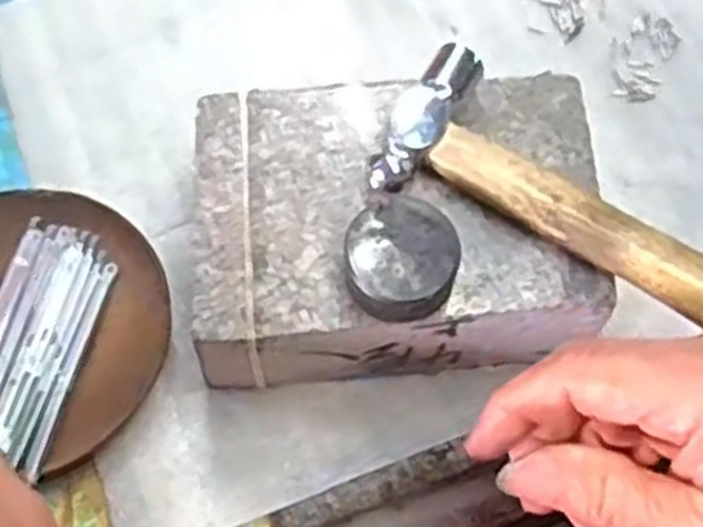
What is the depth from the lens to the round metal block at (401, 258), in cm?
32.3
